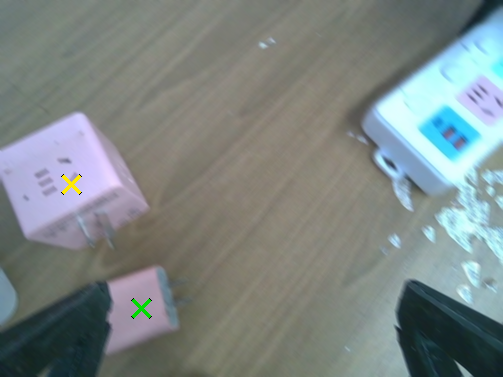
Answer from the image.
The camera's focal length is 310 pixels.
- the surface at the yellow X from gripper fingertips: 137 mm
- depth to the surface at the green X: 187 mm
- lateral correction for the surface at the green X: left
